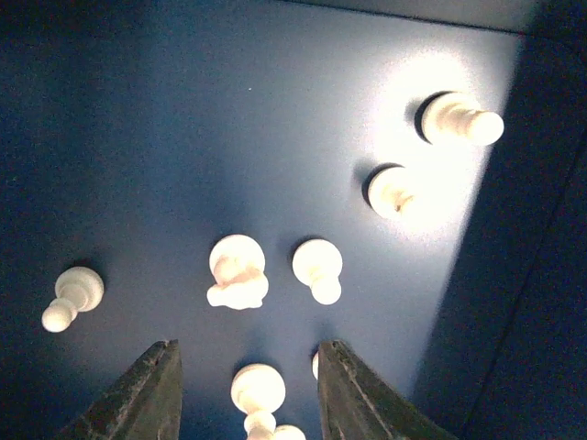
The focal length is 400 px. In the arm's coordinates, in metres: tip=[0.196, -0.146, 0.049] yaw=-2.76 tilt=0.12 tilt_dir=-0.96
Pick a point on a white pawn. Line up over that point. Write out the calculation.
White pawn: at (78, 283)
Going straight down, the gripper lands at: (251, 281)
Offset right in the image ~ -0.056 m
Offset up in the image ~ 0.003 m
Image right, in the arm's axes = (cos(yaw), sin(yaw)) = (cos(-2.76), sin(-2.76)) = (-0.928, -0.372)
Image up, in the arm's axes = (-sin(yaw), cos(yaw)) = (0.372, -0.928)
Move = offset right * image right + offset up * image up = -0.056 * (-0.928, -0.372) + 0.003 * (0.372, -0.928) = (0.053, 0.018) m
Target = tip + move = (0.196, -0.146) + (0.053, 0.018) = (0.249, -0.128) m
Length of the move = sqrt(0.053**2 + 0.018**2) = 0.056 m
Lined up to begin with (within 0.02 m)? 0.056 >= 0.02, so no
